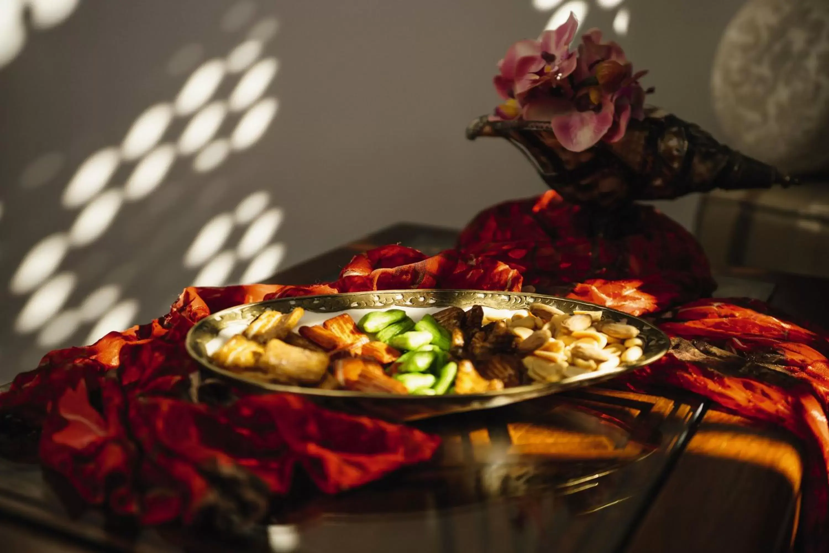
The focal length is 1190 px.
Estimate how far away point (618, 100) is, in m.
1.129
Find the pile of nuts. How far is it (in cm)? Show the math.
Position in the image: (571, 341)
Opposite edges: (510, 330), (641, 346)
Span in the image = √((641 - 510)² + (346 - 330)²) = 132 px
Real span ≈ 9.4 cm
Depth = focal length · real span / span in the image = 1190 · 9.4 / 132 = 84.7 cm
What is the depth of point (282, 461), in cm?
74.2
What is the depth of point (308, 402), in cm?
77.0
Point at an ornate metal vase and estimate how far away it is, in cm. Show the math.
Position in the image: (632, 162)
Opposite edges: (468, 138), (794, 182)
Span in the image = √((794 - 468)² + (182 - 138)²) = 329 px
Real span ≈ 32.4 cm
Depth = focal length · real span / span in the image = 1190 · 32.4 / 329 = 117.2 cm
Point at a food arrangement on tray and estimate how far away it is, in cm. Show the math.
Position in the image: (429, 349)
Opposite edges: (210, 355), (641, 346)
Span in the image = √((641 - 210)² + (355 - 346)²) = 431 px
Real span ≈ 30.6 cm
Depth = focal length · real span / span in the image = 1190 · 30.6 / 431 = 84.5 cm
